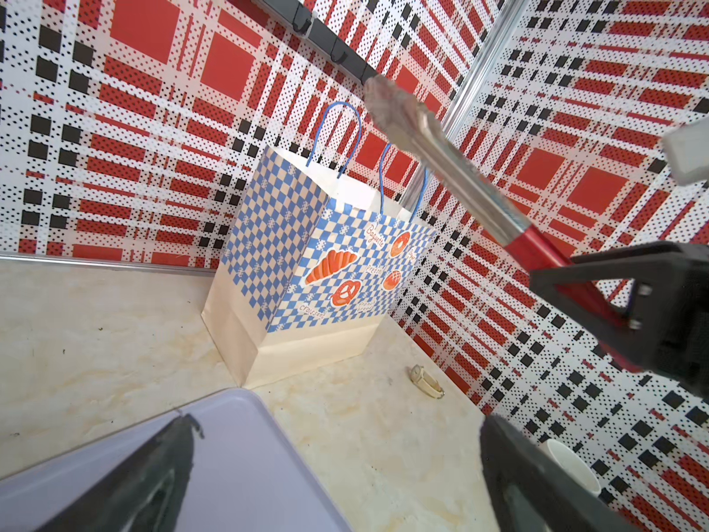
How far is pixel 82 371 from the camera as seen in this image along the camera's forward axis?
31.4 cm

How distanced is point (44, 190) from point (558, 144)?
0.94 m

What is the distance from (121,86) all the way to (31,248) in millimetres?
273

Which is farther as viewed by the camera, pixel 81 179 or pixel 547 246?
pixel 81 179

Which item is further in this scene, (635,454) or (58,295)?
(635,454)

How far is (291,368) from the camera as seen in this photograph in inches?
17.89

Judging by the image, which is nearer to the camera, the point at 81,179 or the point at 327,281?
the point at 327,281

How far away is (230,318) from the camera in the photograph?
0.41 m

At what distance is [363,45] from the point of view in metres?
0.57

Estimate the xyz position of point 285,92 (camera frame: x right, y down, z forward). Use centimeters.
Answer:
(-12.8, -29.5, 53.4)

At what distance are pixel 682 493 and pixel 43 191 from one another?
1092 millimetres

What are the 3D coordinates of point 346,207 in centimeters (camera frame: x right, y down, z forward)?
(-0.9, -6.0, 32.9)

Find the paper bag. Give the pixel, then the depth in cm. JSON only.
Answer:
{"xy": [274, 239], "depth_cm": 36.7}

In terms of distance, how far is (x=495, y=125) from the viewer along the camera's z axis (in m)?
0.76

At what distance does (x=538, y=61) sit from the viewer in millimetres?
710

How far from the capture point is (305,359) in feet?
1.52

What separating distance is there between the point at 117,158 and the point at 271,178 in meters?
0.28

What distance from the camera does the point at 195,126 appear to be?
48.1cm
